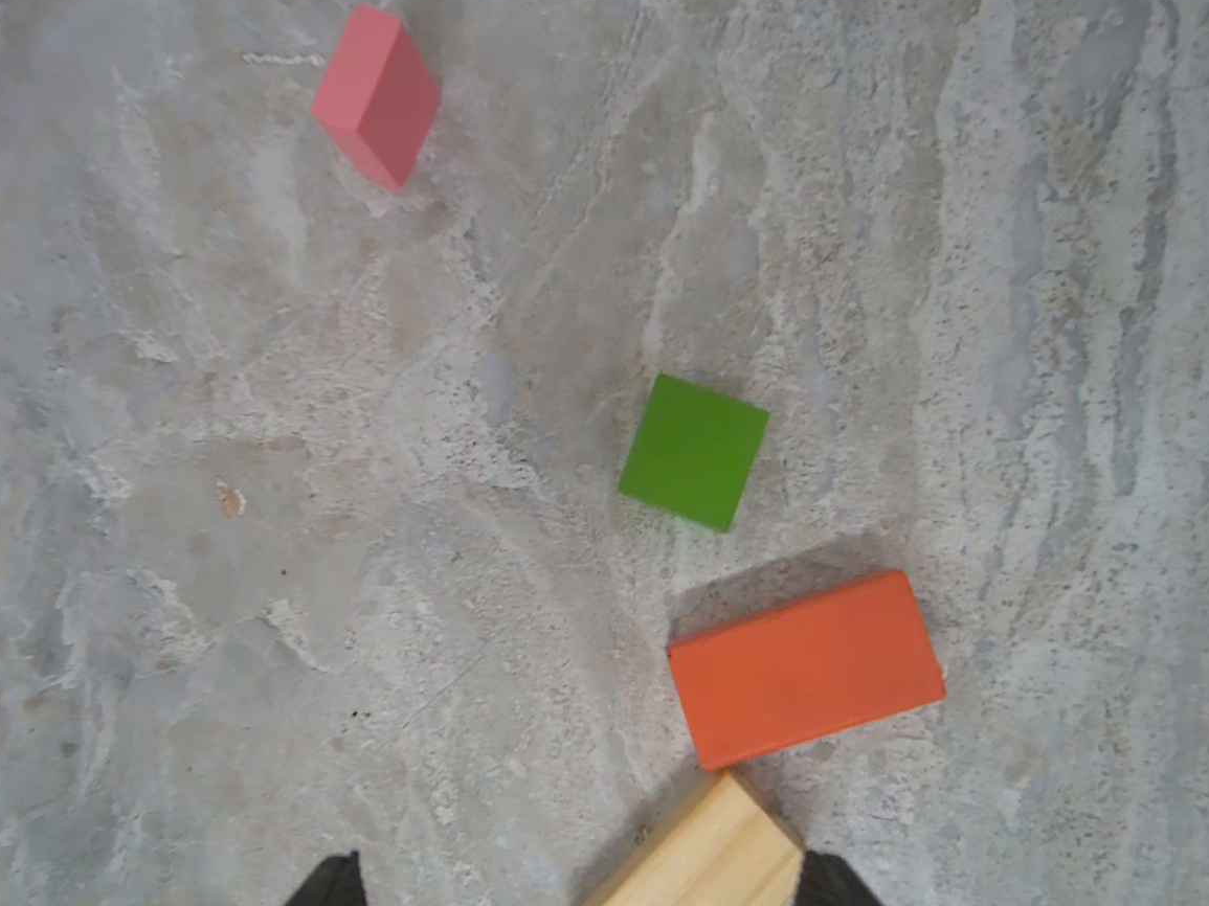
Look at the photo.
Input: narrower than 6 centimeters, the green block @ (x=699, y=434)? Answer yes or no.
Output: yes
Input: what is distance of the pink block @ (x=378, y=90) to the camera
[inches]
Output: I'd say 7.1 inches.
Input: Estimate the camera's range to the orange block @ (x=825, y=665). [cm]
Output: I'd estimate 17.0 centimeters.
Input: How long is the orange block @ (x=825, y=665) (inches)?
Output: 2.4 inches, roughly.
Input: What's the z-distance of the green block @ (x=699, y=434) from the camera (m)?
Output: The depth is 0.178 meters.
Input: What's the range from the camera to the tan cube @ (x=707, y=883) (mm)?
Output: 173 millimeters.
